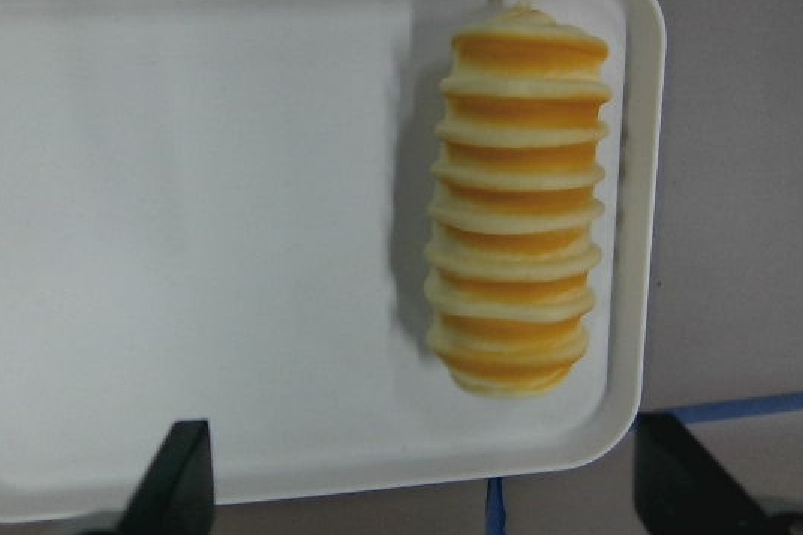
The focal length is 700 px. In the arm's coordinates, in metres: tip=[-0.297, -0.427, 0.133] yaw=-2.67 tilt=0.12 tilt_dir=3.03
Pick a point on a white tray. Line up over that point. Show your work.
White tray: at (159, 177)
Spot straight below the gripper: (363, 261)
Offset right in the image: about -0.081 m
Offset up in the image: about 0.040 m
Image right, in the arm's axes = (cos(yaw), sin(yaw)) = (cos(-2.67), sin(-2.67)) = (-0.891, -0.454)
Image up, in the arm's axes = (-sin(yaw), cos(yaw)) = (0.454, -0.891)
Move = offset right * image right + offset up * image up = -0.081 * (-0.891, -0.454) + 0.040 * (0.454, -0.891) = (0.090, 0.001) m
Target = tip + move = (-0.297, -0.427) + (0.090, 0.001) = (-0.207, -0.426) m
Length of the move = sqrt(0.090^2 + 0.001^2) = 0.090 m
Already lined up (within 0.02 m)? 0.090 >= 0.02, so no
